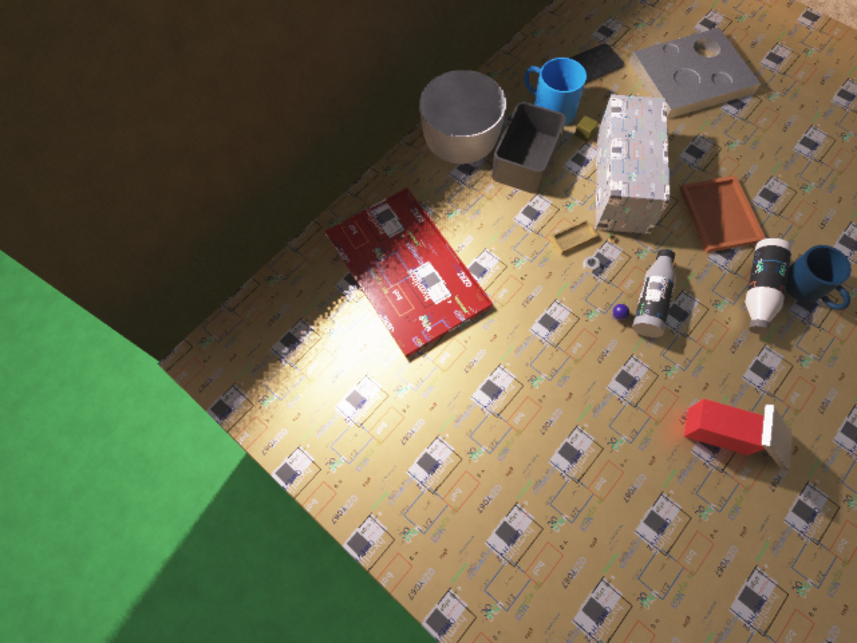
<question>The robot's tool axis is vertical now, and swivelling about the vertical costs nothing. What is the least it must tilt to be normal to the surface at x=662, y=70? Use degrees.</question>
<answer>0</answer>
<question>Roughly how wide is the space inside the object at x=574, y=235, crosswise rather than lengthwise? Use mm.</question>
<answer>33</answer>
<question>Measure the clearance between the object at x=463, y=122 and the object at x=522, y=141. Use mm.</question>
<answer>11</answer>
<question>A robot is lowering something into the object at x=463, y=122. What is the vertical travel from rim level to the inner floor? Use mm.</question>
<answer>84</answer>
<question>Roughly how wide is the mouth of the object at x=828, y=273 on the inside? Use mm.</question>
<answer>66</answer>
